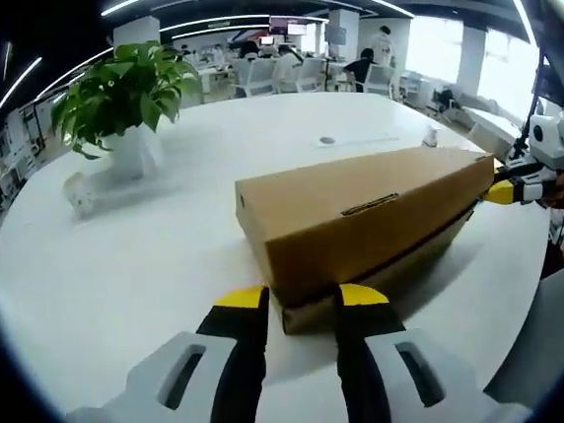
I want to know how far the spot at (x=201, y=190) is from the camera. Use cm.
36.7cm.
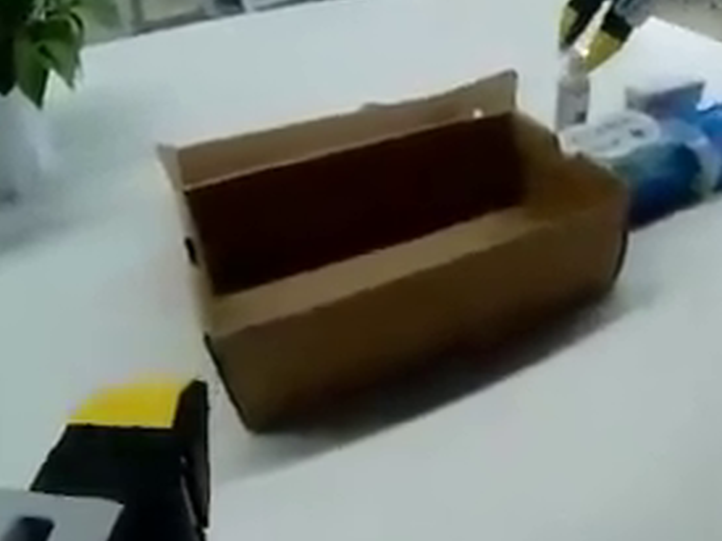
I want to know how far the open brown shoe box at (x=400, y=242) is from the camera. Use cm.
46.7cm.
